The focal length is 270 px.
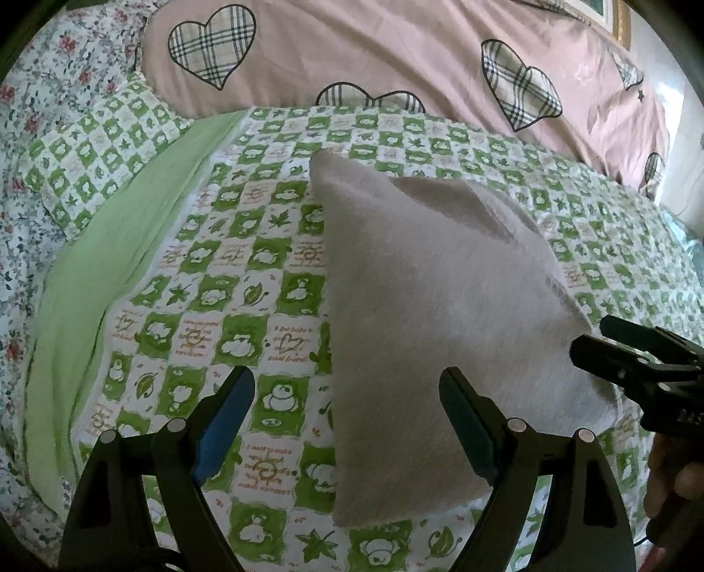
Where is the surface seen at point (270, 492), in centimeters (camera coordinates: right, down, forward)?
(-4.8, 12.4, 13.7)

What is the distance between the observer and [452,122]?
1.299 ft

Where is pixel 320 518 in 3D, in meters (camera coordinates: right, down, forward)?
(-0.016, 0.137, 0.128)

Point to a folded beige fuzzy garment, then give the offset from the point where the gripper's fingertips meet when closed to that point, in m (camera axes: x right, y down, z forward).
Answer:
[431,317], offset (0.050, -0.023, 0.022)

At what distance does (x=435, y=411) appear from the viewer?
130mm

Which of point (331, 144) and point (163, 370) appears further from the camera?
point (331, 144)

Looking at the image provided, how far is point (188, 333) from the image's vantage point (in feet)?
0.658

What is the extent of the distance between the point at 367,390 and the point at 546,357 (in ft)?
0.430

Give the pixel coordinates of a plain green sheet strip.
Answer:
(101, 282)

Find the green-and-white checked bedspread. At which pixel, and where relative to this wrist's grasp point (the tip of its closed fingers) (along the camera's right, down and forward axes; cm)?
[211, 282], offset (-12.7, -4.9, 10.5)

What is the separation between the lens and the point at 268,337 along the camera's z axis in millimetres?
205

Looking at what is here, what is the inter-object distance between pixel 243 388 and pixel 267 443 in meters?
0.087

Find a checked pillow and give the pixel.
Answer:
[97,154]

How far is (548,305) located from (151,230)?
433 millimetres

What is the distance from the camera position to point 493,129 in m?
0.412

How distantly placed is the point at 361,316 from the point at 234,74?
53.5cm

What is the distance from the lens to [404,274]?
16.4cm

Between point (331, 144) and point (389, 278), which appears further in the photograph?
point (331, 144)

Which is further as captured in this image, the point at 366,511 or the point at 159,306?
the point at 159,306

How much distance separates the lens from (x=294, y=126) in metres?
0.391

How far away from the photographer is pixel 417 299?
6.17 inches
